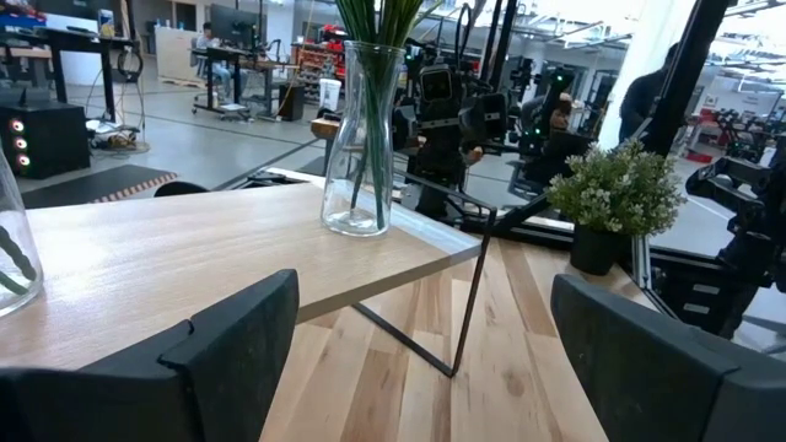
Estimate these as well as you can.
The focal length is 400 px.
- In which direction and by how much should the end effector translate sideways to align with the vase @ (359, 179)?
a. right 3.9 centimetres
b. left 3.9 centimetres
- b.
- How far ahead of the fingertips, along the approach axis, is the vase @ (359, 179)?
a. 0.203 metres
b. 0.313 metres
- a.
